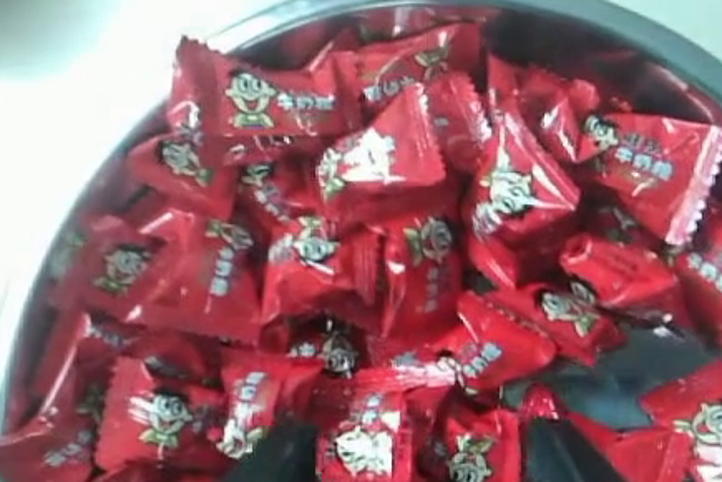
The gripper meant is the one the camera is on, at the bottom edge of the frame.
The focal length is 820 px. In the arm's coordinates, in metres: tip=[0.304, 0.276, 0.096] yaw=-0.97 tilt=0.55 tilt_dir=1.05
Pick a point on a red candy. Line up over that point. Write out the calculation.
Red candy: at (658, 160)
Spot straight below the gripper: (511, 427)
Offset right in the picture ≈ 0.038 m
Offset up in the picture ≈ 0.067 m
Picture right, in the arm's axes = (cos(yaw), sin(yaw)) = (cos(-0.97), sin(-0.97)) = (0.565, -0.825)
Picture up, in the arm's axes = (-sin(yaw), cos(yaw)) = (0.825, 0.565)
Move = offset right × picture right + offset up × picture up = 0.038 × (0.565, -0.825) + 0.067 × (0.825, 0.565) = (0.077, 0.007) m
Target = tip + move = (0.304, 0.276) + (0.077, 0.007) = (0.381, 0.283) m
Distance to move = √(0.077² + 0.007²) = 0.077 m
Already lined up (within 0.02 m)? 0.077 ≥ 0.02, so no
